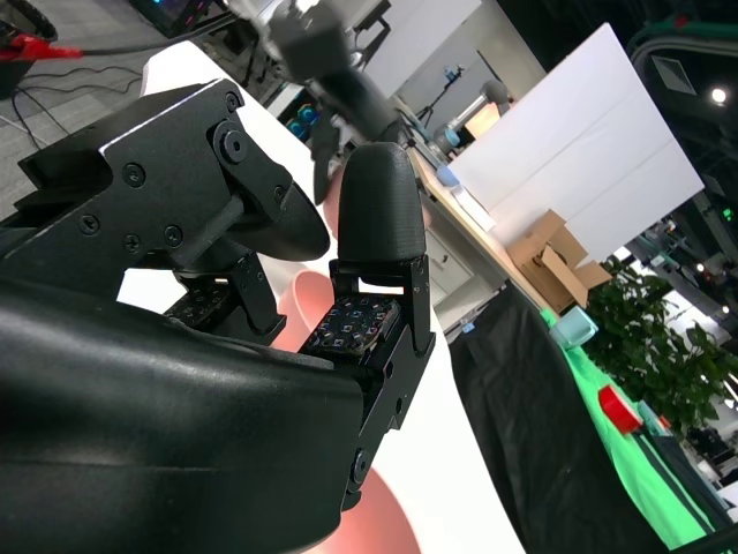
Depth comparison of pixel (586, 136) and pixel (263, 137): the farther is pixel (586, 136).
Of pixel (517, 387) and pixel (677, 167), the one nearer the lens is pixel (517, 387).
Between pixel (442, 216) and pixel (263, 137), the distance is 1.30 metres.
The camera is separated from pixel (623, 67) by 2.02 metres.
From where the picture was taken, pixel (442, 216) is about 1.98 metres away.
